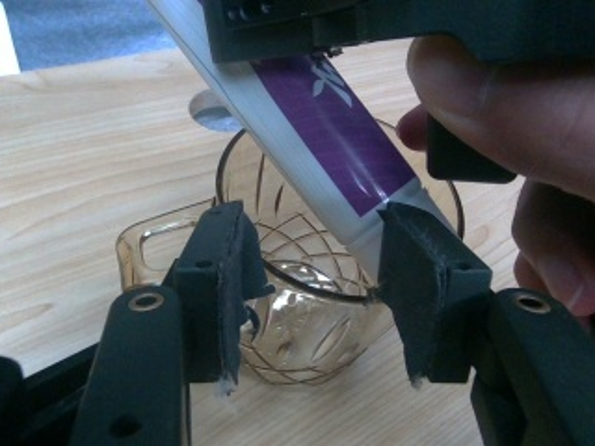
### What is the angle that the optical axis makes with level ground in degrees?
about 51°

